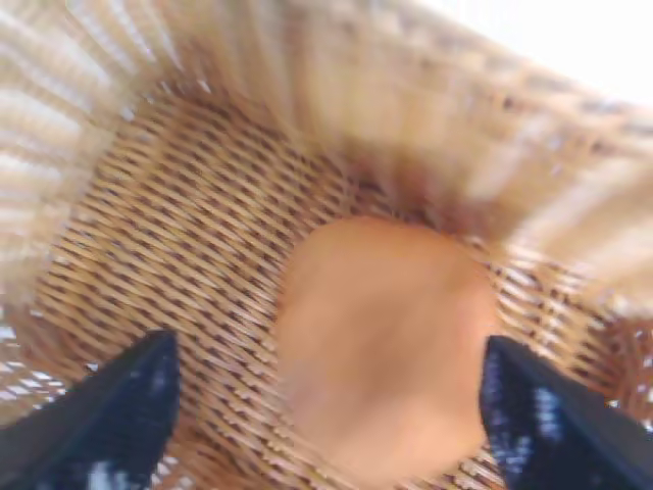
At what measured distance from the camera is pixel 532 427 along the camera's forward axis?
0.102 metres

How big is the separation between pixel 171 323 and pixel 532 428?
0.586ft

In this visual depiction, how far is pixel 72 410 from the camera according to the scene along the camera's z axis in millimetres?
83

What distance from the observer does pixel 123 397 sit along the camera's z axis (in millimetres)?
97

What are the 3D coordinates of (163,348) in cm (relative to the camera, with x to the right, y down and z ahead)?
(-3.7, 2.5, 11.6)

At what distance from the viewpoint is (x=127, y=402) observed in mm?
98

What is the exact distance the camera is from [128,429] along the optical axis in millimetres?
100

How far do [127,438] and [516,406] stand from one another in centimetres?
7.7

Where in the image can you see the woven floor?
(174, 204)

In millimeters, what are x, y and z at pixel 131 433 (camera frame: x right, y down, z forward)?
(-38, 38, 101)

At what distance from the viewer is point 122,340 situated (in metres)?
0.242

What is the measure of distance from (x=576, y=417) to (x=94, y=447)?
7.9cm

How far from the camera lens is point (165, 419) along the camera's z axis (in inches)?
4.79

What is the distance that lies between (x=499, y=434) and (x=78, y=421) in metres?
0.085

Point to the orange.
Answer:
(383, 348)

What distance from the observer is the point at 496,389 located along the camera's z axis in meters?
0.118
